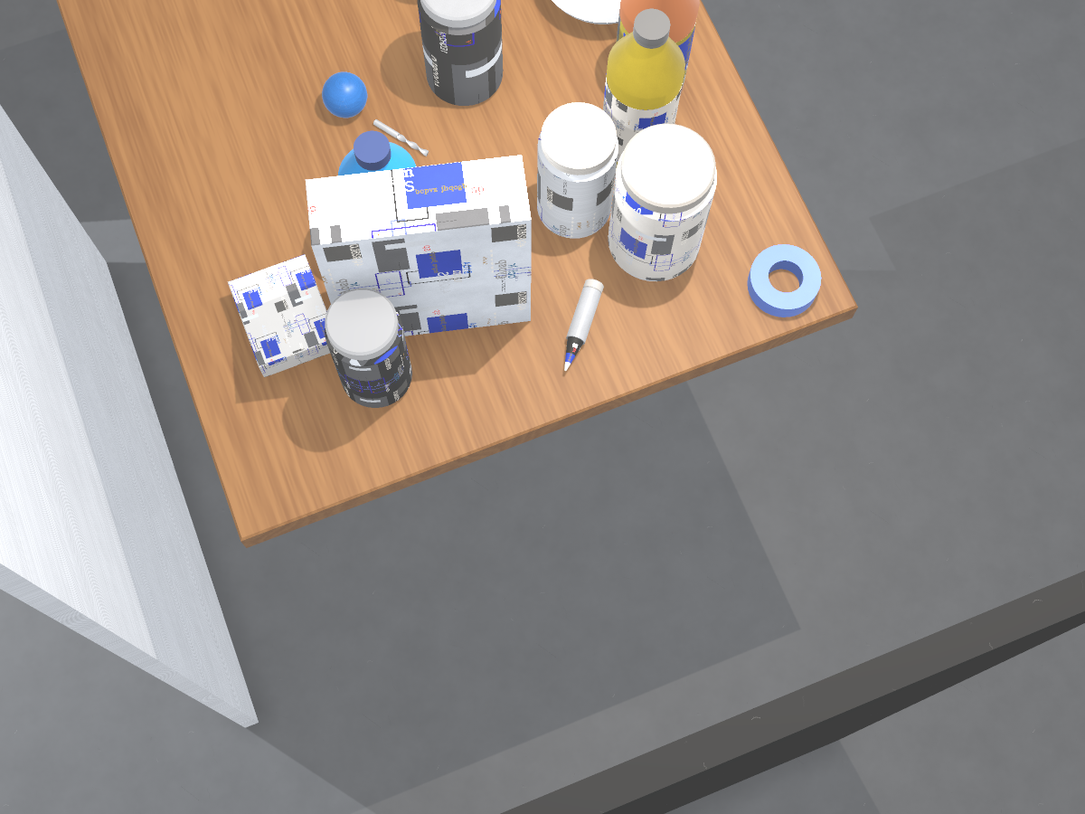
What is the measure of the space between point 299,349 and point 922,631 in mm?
1167

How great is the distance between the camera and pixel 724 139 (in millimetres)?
1355

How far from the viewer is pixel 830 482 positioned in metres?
2.12

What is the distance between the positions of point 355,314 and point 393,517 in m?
0.97

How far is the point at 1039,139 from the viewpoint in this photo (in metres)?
2.31

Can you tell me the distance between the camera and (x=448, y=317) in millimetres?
1259

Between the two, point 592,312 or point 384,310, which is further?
point 592,312

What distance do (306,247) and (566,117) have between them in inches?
11.07

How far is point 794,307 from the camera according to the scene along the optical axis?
50.34 inches

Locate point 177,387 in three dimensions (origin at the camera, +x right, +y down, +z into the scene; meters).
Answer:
(-0.558, -0.030, 2.155)

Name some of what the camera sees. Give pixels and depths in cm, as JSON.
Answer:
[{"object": "bottle", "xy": [644, 78], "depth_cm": 119.8}, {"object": "marker", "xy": [582, 318], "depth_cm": 127.4}]

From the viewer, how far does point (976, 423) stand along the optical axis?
2.15 metres

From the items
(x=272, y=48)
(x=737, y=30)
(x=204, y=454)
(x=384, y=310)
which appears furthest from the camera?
(x=737, y=30)

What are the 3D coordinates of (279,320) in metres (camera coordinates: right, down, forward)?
(-0.235, -0.077, 1.260)

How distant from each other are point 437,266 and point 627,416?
1.03 metres

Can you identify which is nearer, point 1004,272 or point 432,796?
point 432,796

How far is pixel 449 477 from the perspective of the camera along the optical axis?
2113 millimetres

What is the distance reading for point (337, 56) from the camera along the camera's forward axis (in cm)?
138.0
